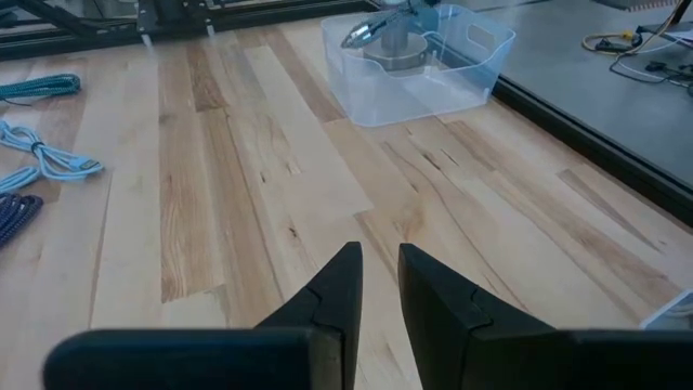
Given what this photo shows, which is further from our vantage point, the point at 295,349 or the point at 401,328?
the point at 401,328

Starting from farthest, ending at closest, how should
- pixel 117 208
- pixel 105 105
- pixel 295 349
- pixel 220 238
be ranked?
1. pixel 105 105
2. pixel 117 208
3. pixel 220 238
4. pixel 295 349

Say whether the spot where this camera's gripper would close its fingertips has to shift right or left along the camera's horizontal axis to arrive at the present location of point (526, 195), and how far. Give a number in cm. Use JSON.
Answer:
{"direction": "right", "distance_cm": 14.7}

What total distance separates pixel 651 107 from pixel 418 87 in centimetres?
219.7

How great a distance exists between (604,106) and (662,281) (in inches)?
82.56

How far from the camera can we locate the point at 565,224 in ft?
0.922

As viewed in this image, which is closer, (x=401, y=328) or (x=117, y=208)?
(x=401, y=328)

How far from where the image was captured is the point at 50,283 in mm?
250

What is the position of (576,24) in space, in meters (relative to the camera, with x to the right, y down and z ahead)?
(1.837, -1.378, 2.778)

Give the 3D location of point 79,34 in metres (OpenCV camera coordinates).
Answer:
(-0.428, -0.262, 0.559)

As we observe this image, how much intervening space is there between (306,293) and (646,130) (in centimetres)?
224.6

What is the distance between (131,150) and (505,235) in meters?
0.370

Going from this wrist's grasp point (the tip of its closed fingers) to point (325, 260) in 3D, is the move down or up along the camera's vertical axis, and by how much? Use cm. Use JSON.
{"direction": "down", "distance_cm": 2.8}

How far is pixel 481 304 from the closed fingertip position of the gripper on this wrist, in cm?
4.5

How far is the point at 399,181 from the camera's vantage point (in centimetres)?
32.3

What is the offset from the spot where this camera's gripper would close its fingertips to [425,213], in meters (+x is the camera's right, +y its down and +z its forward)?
(0.055, -0.005, 0.184)

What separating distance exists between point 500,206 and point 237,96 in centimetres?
33.5

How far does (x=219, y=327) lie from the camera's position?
0.225 meters

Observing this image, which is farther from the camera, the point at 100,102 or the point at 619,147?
the point at 100,102

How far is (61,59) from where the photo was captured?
0.543 meters

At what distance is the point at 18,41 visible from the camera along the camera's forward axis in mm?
548

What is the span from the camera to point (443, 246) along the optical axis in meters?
0.268

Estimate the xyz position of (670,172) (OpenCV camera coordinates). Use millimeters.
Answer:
(281, -21, 302)

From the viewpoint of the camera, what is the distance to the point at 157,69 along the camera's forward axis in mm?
509

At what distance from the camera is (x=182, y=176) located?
33.5 cm

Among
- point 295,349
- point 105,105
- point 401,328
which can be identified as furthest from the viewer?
point 105,105

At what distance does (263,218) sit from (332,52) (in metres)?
0.210
